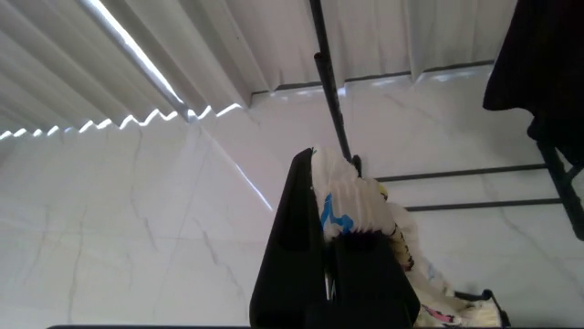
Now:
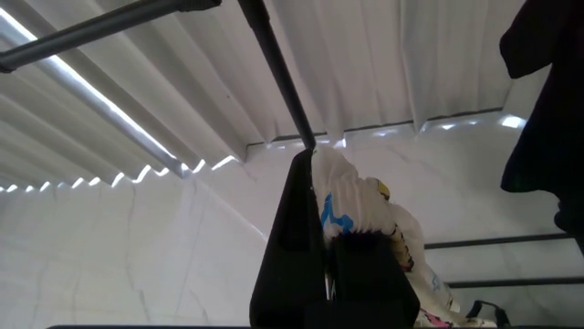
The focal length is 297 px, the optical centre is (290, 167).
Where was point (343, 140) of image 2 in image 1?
[343, 89]
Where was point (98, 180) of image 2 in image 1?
[107, 123]
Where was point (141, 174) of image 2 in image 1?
[149, 117]
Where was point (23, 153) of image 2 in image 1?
[35, 91]
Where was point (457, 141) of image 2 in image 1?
[450, 91]
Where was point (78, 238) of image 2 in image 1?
[86, 175]
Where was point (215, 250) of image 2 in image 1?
[218, 183]
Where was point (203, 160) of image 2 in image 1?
[209, 106]
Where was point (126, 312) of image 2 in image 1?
[130, 236]
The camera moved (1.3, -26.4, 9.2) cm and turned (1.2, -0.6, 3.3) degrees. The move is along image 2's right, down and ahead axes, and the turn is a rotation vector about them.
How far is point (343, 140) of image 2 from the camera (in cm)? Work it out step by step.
Match in image 1: (343, 89)
Lens distortion: small
Without the rotation = (343, 89) rotated by (-1.2, 0.6, -3.3) degrees = (342, 92)
Parallax in y = 92 - 140 = -48 px
Pixels from centre = 92 - 167 = -75 px
Depth = (focal length · move down - pixels from centre · move ahead) / parallax = (297 · (-26.4) - (-75) · 9.2) / (-48) = (-7840.8 - (-690)) / (-48) = -7150.8 / (-48) = 149.0 cm
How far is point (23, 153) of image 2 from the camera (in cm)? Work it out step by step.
Match in image 1: (35, 91)
Lens distortion: too large to triangulate
Depth by eye ≈ 174.0 cm
